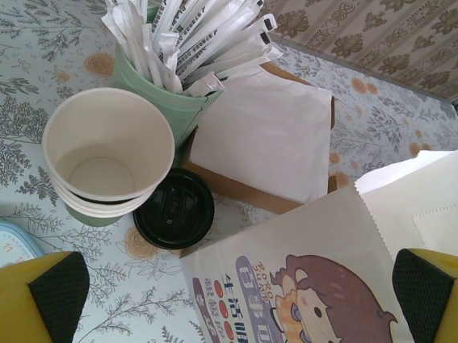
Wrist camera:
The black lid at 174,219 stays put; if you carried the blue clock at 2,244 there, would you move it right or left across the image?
right
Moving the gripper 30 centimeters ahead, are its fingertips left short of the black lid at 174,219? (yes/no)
no
